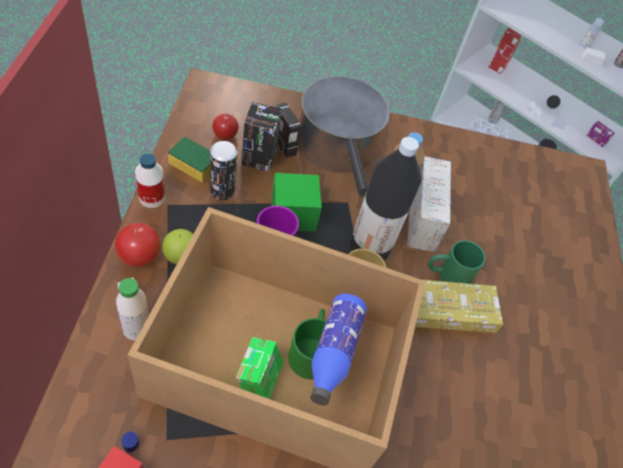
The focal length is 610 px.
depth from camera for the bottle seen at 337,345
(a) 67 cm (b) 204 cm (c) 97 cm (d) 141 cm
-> (c) 97 cm
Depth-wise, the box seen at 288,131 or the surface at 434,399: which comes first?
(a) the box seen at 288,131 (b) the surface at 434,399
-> (b) the surface at 434,399
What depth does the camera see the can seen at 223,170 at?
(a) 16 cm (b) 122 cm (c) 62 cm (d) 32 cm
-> (b) 122 cm
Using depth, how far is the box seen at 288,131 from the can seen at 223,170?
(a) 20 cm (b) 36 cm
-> (a) 20 cm
